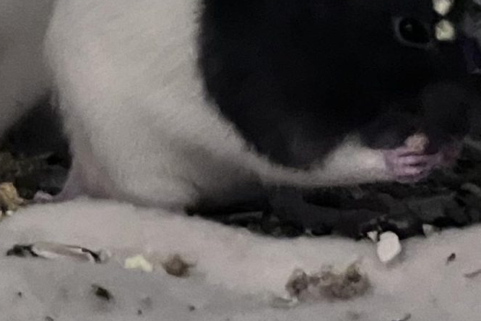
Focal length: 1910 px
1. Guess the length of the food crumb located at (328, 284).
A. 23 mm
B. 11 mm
A
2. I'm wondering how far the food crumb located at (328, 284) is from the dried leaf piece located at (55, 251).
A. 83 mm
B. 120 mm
A
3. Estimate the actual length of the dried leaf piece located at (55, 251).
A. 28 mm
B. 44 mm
A
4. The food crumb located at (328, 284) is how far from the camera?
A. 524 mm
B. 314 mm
A
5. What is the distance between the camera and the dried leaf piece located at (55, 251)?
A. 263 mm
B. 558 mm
B
